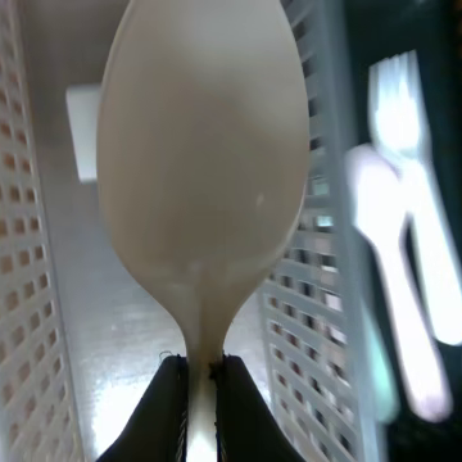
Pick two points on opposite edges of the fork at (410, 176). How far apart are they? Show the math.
Actual span ≈ 15.8 cm
Edge pixels: (385, 60), (448, 343)
Apparent span = √((448 − 385)² + (343 − 60)²) = 290 px
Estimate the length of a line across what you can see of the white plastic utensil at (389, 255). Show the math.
Actual span ≈ 15.8 cm
Edge pixels: (364, 145), (428, 420)
Apparent span = √((428 − 364)² + (420 − 145)²) = 282 px
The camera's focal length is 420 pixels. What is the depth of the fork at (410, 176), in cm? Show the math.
Distance from the camera = focal length × actual span / apparent span = 420 × 15.8 / 290 = 22.9 cm
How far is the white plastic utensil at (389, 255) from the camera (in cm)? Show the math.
Distance from the camera = focal length × actual span / apparent span = 420 × 15.8 / 282 = 23.5 cm
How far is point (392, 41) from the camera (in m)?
0.216
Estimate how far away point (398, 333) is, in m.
0.225
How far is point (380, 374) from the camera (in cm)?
22.6
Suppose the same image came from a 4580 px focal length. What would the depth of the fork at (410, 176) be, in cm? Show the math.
Distance from the camera = focal length × actual span / apparent span = 4580 × 15.8 / 290 = 249.5 cm
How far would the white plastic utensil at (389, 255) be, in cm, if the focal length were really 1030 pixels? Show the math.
Distance from the camera = focal length × actual span / apparent span = 1030 × 15.8 / 282 = 57.7 cm
